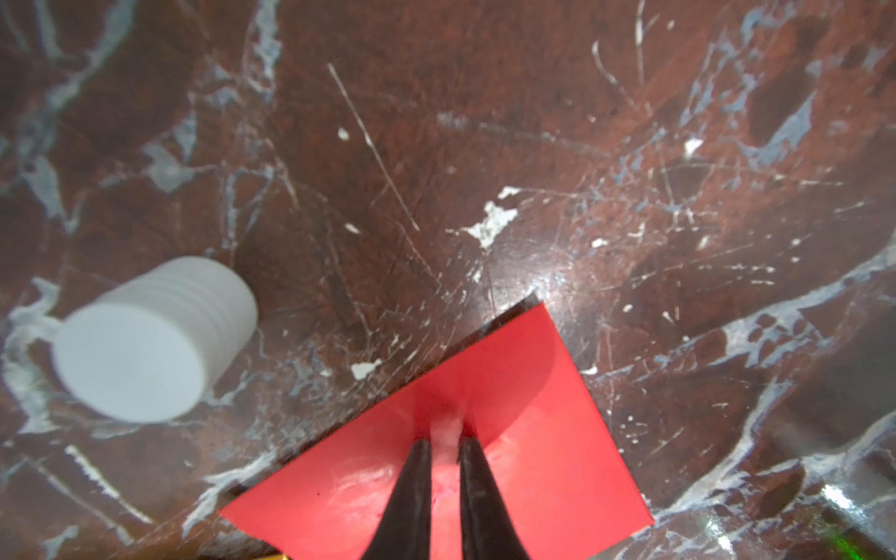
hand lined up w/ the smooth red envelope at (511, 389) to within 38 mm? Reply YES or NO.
YES
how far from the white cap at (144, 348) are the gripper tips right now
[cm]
7.7 cm
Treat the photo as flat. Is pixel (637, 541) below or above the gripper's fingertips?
below
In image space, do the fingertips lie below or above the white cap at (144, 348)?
below
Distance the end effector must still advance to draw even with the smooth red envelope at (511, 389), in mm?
6 mm
